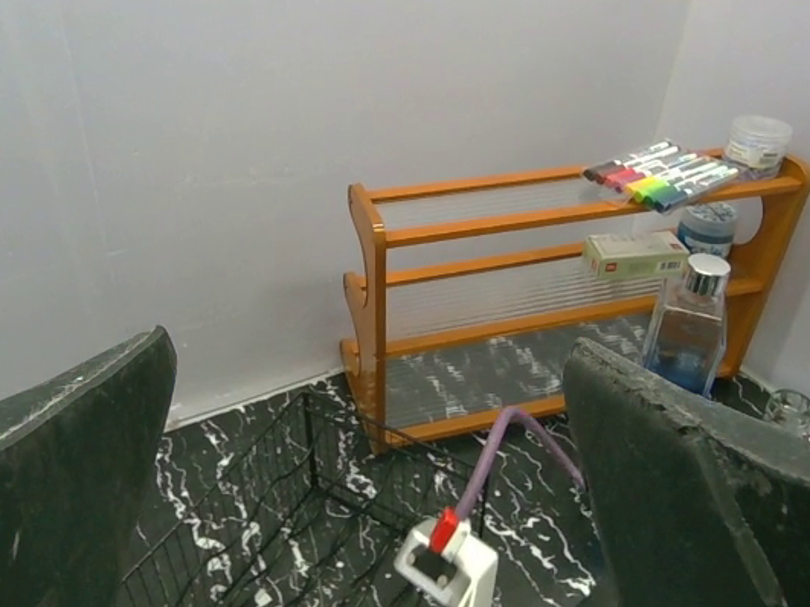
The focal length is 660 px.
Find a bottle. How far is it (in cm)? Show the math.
Pixel: (684, 346)
Edges: (656, 308), (725, 331)
Apparent size = sqrt((725 - 656)^2 + (331 - 308)^2) = 73 px
Real size: about 5.7 cm
Distance = focal length * real size / apparent size = 660 * 5.7 / 73 = 51.5 cm
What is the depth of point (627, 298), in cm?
79.1
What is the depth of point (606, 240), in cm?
79.9
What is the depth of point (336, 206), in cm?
80.1
